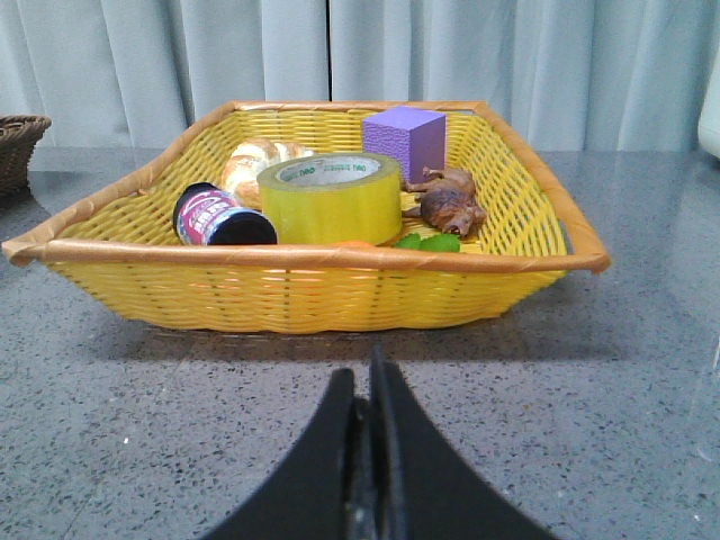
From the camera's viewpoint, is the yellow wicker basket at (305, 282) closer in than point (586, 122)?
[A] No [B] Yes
B
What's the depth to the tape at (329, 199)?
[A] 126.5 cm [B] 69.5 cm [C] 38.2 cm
C
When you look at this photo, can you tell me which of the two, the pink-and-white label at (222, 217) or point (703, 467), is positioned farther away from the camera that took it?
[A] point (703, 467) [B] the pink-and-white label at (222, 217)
B
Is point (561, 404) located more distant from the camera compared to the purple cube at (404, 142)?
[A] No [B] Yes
A
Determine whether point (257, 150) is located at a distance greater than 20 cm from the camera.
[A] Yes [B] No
A
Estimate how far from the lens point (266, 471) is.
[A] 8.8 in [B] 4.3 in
A
